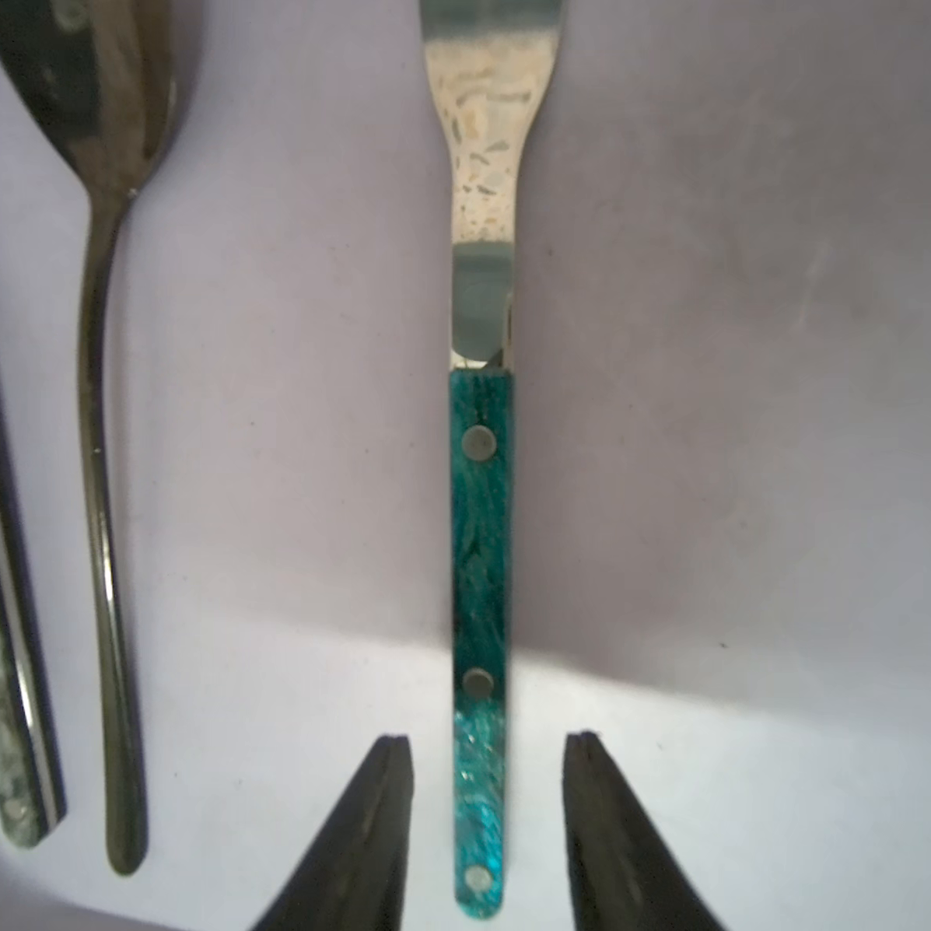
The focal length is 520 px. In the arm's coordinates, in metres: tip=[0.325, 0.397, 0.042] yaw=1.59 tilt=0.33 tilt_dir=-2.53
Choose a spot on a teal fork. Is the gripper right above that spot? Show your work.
Teal fork: pixel (480, 525)
Where the gripper would land: (504, 720)
Gap right in the picture ≈ -0.005 m
Gap up in the picture ≈ 0.039 m
Picture right, in the arm's axes = (cos(yaw), sin(yaw)) = (cos(1.59), sin(1.59)) = (-0.019, 1.000)
Picture up, in the arm's axes = (-sin(yaw), cos(yaw)) = (-1.000, -0.019)
Move = gap right · picture right + gap up · picture up = -0.005 · (-0.019, 1.000) + 0.039 · (-1.000, -0.019) = (-0.039, -0.006) m
New position = tip + move = (0.325, 0.397) + (-0.039, -0.006) = (0.286, 0.391) m
Distance to move = √((-0.039)² + (-0.006)²) = 0.039 m
Lined up (within 0.02 m)? 0.039 ≥ 0.02, so no
